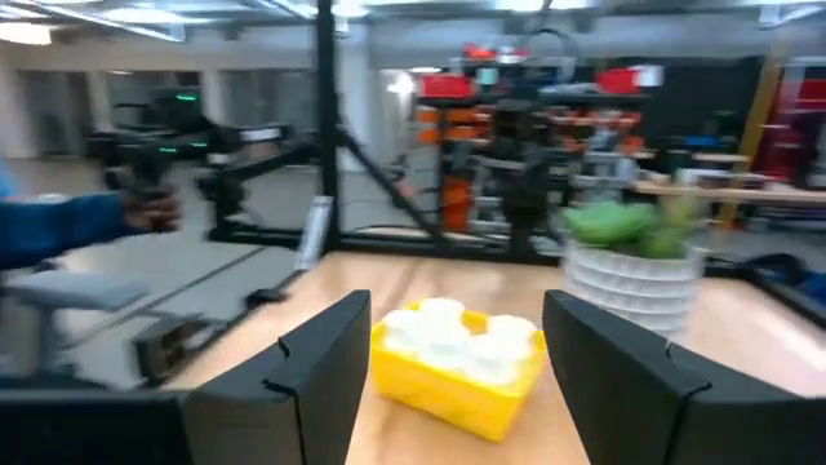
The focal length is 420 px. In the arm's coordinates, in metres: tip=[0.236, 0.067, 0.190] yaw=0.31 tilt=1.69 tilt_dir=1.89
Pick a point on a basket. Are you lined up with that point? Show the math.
Basket: pixel (478, 406)
Going straight down, the gripper lands: below the picture
Error right in the picture ~ 0.039 m
Error up in the picture ~ 0.192 m
Picture right, in the arm's axes = (cos(yaw), sin(yaw)) = (cos(0.31), sin(0.31)) = (0.952, 0.305)
Picture up, in the arm's axes = (-sin(yaw), cos(yaw)) = (-0.305, 0.952)
Move = error right * picture right + error up * picture up = 0.039 * (0.952, 0.305) + 0.192 * (-0.305, 0.952) = (-0.021, 0.195) m
Goal = tip + move = (0.236, 0.067) + (-0.021, 0.195) = (0.215, 0.262) m
Distance to move = sqrt((-0.021)**2 + 0.195**2) = 0.196 m
Lined up (within 0.02 m)? 0.196 >= 0.02, so no
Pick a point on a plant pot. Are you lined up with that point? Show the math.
Plant pot: pixel (640, 288)
Going straight down, the gripper lands: below the picture
Error right in the picture ~ 0.206 m
Error up in the picture ~ 0.275 m
Picture right, in the arm's axes = (cos(yaw), sin(yaw)) = (cos(0.31), sin(0.31)) = (0.952, 0.305)
Picture up, in the arm's axes = (-sin(yaw), cos(yaw)) = (-0.305, 0.952)
Move = error right * picture right + error up * picture up = 0.206 * (0.952, 0.305) + 0.275 * (-0.305, 0.952) = (0.112, 0.325) m
Goal = tip + move = (0.236, 0.067) + (0.112, 0.325) = (0.348, 0.392) m
Distance to move = sqrt(0.112**2 + 0.325**2) = 0.344 m
Lined up (within 0.02 m)? 0.344 >= 0.02, so no
